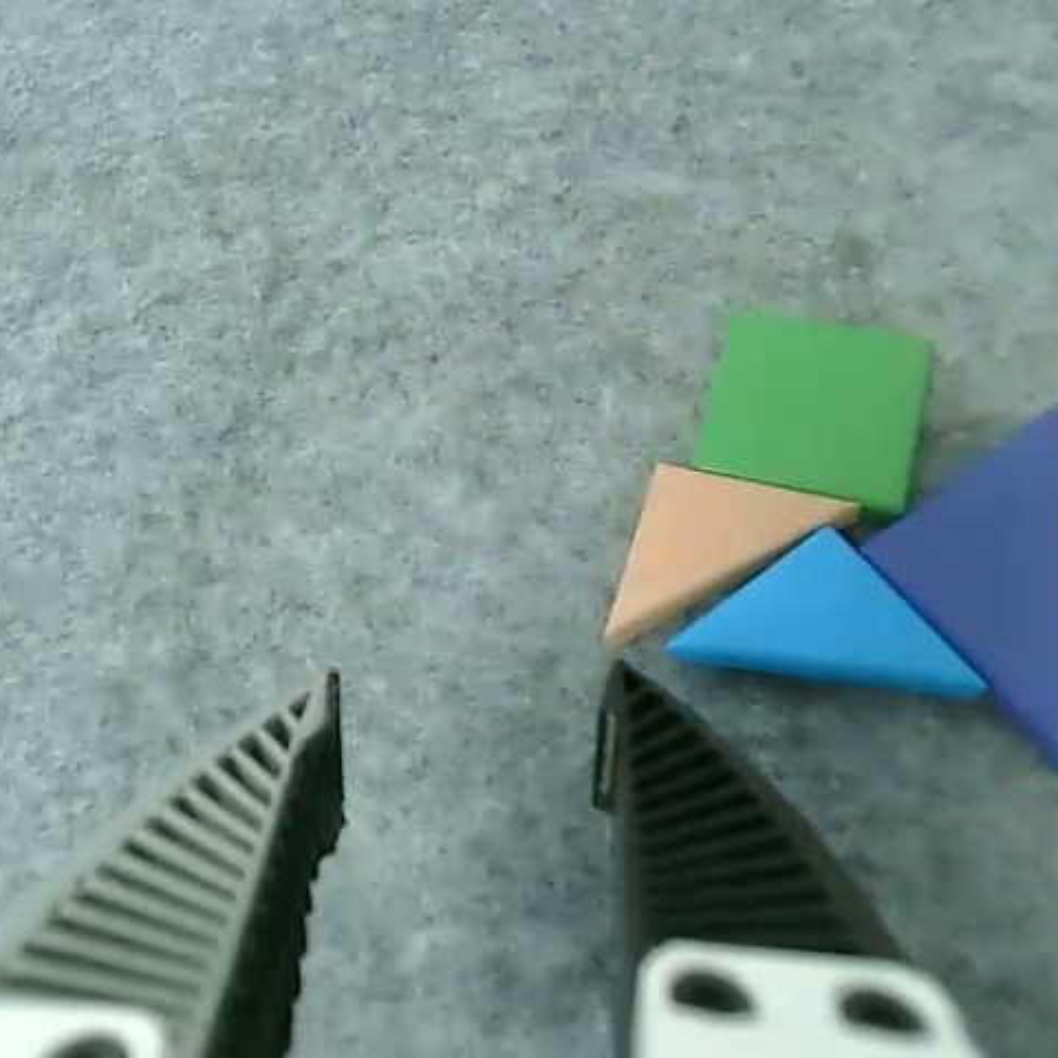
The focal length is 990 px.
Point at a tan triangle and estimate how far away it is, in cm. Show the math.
Location: (713, 541)
Edges: (662, 463), (735, 584)
Apparent size = sqrt((735 - 662)**2 + (584 - 463)**2) = 141 px
True size ~ 2.3 cm
Distance from the camera = focal length * true size / apparent size = 990 * 2.3 / 141 = 16.1 cm
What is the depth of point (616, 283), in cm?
19.5
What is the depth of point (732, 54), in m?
0.209
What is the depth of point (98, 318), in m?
0.220
